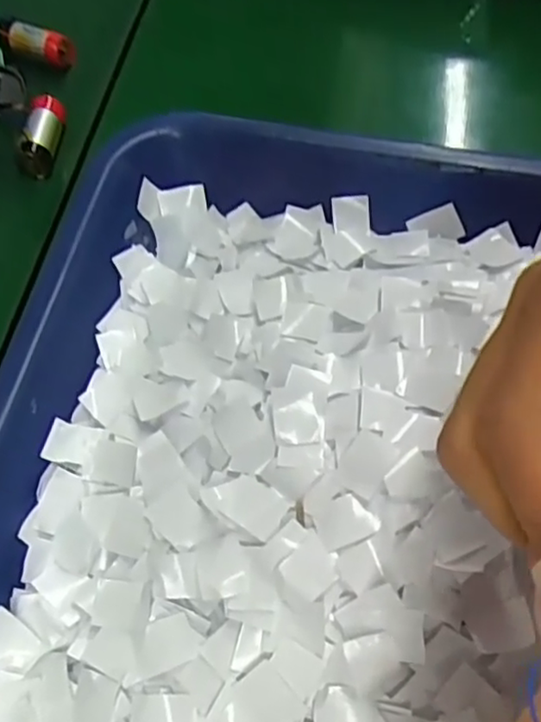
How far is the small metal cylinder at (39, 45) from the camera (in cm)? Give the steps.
Edge pixels: (3, 32), (76, 58)
Actual span ≈ 3.8 cm
Apparent span = √((76 - 3)² + (58 - 32)²) = 77 px
Focal length ≈ 650 px
Depth = focal length · actual span / apparent span = 650 · 3.8 / 77 = 32.1 cm
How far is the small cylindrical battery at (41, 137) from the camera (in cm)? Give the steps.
Edge pixels: (54, 97), (28, 176)
Actual span ≈ 3.9 cm
Apparent span = √((54 - 28)² + (176 - 97)²) = 83 px
Depth = focal length · actual span / apparent span = 650 · 3.9 / 83 = 30.5 cm
